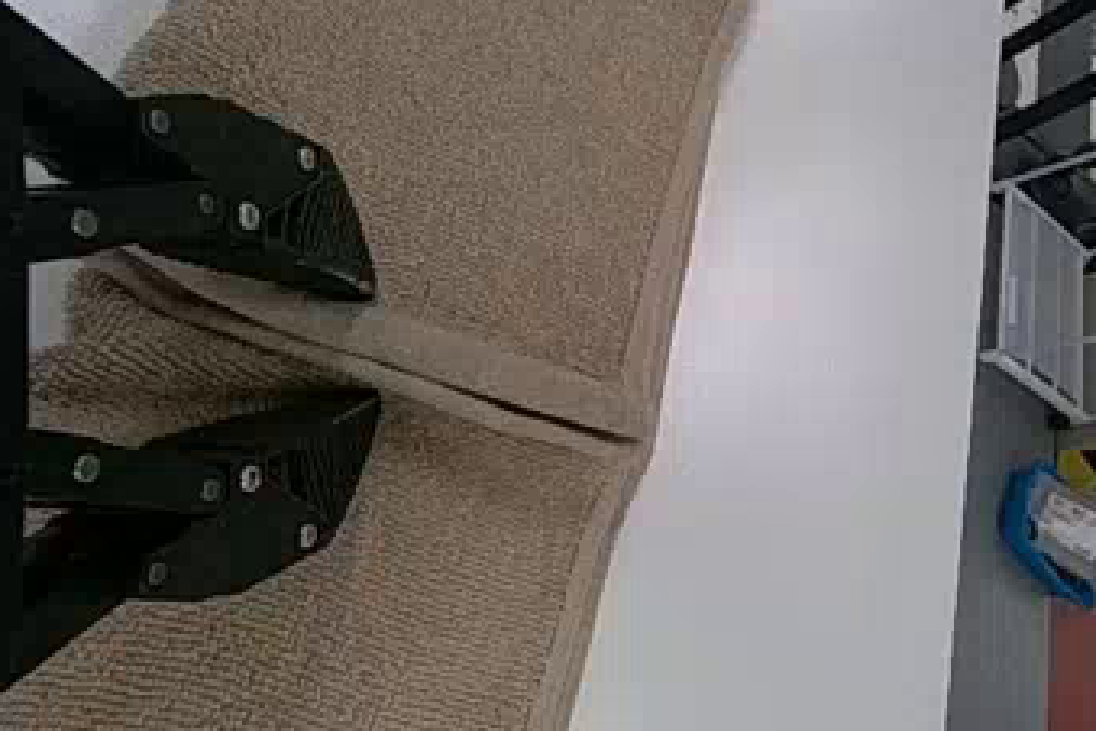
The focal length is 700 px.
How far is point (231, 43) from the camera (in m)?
0.20
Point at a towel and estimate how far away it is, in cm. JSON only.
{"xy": [518, 166], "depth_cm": 23.6}
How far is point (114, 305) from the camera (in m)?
0.17
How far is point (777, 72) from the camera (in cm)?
33.4
